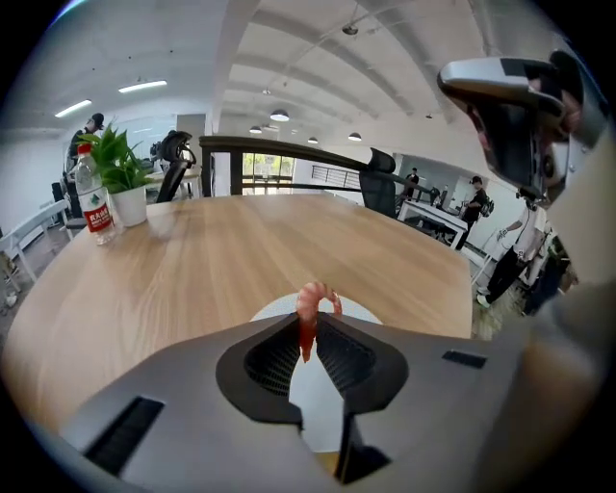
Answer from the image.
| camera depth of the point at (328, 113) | 4788 millimeters |
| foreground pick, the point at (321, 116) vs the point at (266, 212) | the point at (266, 212) |
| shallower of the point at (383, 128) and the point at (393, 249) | the point at (393, 249) |
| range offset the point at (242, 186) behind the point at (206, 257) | 473 millimeters |
